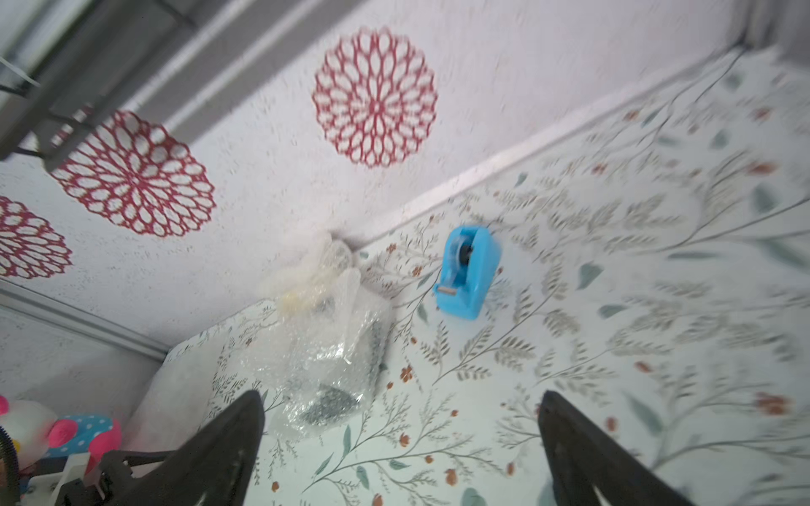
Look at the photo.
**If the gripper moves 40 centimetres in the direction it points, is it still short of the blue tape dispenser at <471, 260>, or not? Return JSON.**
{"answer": false}

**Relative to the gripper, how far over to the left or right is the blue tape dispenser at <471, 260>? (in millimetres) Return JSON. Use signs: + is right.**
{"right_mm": 77}

